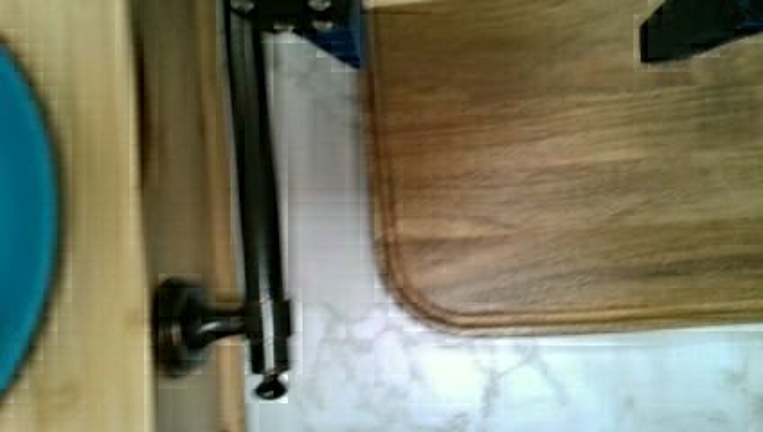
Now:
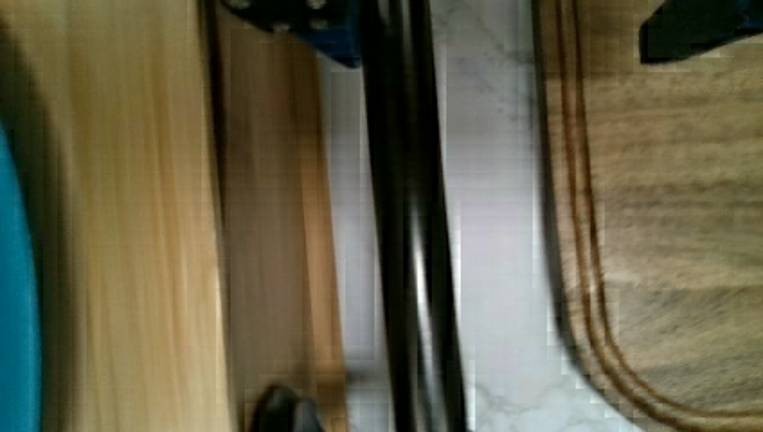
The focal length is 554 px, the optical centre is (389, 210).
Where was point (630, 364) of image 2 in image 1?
[414, 284]
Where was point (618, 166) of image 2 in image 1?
[406, 164]
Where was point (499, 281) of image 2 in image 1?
[340, 240]
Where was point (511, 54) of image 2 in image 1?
[349, 97]
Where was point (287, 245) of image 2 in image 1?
[193, 206]
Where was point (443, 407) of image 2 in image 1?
[268, 280]
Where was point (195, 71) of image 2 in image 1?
[133, 99]
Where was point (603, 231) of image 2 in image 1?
[398, 204]
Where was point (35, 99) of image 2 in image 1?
[54, 112]
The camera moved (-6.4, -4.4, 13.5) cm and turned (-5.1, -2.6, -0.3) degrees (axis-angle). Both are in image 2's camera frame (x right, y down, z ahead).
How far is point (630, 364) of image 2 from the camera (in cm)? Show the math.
Same point in image 1: (414, 284)
Lens distortion: small
Without the rotation = (414, 284) rotated by (5.1, 2.6, 0.3) degrees = (439, 235)
Parallax in x = 439 − 630 = -191 px
Pixels from centre = 439 − 389 = 50 px
Depth = (focal length × move right − pixels from centre × move ahead) / parallax = (554 × (-6.4) − 50 × 13.5) / (-191) = (-3545.6 − 675) / (-191) = -4220.6 / (-191) = 22.1 cm
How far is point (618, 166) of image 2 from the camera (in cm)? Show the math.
Same point in image 1: (406, 164)
Lens distortion: small
Without the rotation = (406, 164) rotated by (5.1, 2.6, 0.3) degrees = (432, 114)
Parallax in x = 432 − 618 = -186 px
Pixels from centre = 432 − 389 = 43 px
Depth = (focal length × move right − pixels from centre × move ahead) / parallax = (554 × (-6.4) − 43 × 13.5) / (-186) = (-3545.6 − 580.5) / (-186) = -4126.1 / (-186) = 22.2 cm
